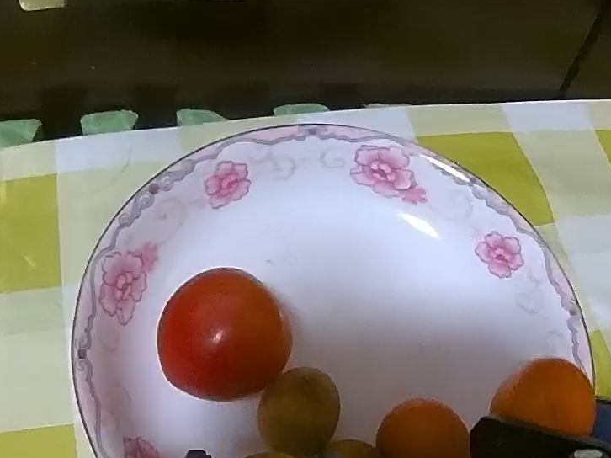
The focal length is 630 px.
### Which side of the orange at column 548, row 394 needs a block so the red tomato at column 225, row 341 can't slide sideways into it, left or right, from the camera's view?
Left

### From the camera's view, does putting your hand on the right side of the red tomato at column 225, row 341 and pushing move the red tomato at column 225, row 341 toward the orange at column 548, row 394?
No

